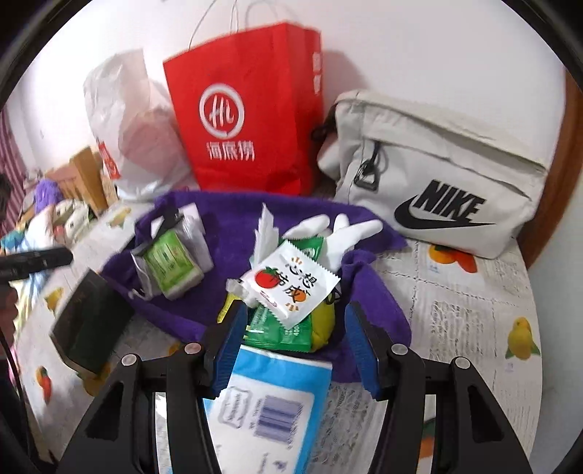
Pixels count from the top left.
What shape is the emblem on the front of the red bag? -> The emblem on the red bag is round.
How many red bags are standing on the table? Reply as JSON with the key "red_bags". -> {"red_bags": 1}
Depth-wise, which is further back, the point at (235,377) or the white tomato-print sachet at (291,284)? Use a full sentence. -> Depth comparison of the point at (235,377) and the white tomato-print sachet at (291,284): the farther is the white tomato-print sachet at (291,284).
closer to camera: the blue tissue pack at (269,401) or the spot at (226,212)? Use a full sentence. -> Between the blue tissue pack at (269,401) and the spot at (226,212), the one that comes first in depth is the blue tissue pack.
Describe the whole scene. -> A table with a fruit-patterned cover holds an open purple bag with several plastic packets and bags inside. A red bag and a grey Nike bag stand behind it, with a white plastic bag to the left. Dark gripper fingers reach in from the bottom of the view, and a blue and white item lies in front of the purple bag.
